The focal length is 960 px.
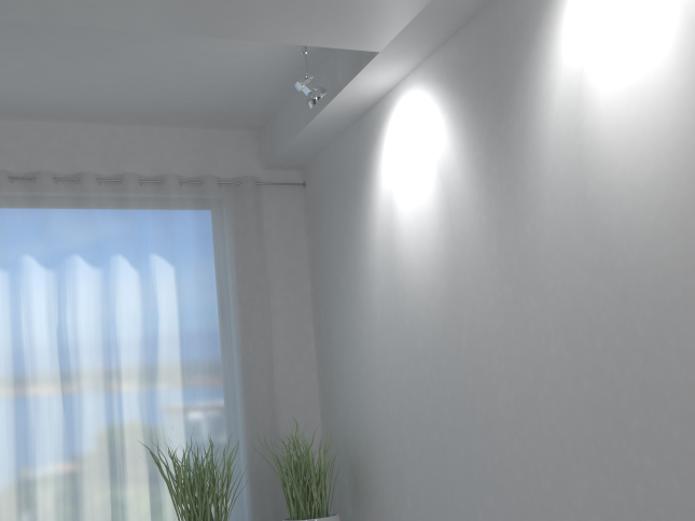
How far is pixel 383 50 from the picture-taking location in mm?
5173

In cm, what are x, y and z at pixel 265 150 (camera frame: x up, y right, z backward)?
(82, -61, -722)

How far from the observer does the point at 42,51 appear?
5625 mm

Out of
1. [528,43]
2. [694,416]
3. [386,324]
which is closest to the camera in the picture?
[694,416]

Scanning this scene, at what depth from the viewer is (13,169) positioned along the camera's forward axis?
262 inches

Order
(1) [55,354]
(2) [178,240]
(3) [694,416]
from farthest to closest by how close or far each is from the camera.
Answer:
(2) [178,240], (1) [55,354], (3) [694,416]

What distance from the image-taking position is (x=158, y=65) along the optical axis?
19.5 feet

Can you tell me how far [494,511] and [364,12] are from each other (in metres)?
2.54

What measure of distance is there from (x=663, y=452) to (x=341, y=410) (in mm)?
3425

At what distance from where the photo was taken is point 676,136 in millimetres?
3434

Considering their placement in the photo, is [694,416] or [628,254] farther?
[628,254]

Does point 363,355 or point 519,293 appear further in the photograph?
point 363,355

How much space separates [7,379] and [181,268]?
1366 millimetres

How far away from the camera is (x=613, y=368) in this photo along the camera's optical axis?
3782 mm

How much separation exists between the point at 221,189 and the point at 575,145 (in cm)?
361

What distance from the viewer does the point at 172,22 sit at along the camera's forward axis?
4.66 meters

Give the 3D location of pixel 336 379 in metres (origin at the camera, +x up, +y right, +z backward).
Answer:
(-0.84, -0.08, -6.75)

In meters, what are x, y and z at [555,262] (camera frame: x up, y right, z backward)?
(-0.01, 0.92, -4.17)

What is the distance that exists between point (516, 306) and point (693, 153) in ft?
4.41

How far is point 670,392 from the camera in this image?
3461 mm

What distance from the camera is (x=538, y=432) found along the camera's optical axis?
431cm

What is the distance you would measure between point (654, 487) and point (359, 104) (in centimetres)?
326

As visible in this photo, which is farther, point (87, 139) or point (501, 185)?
point (87, 139)
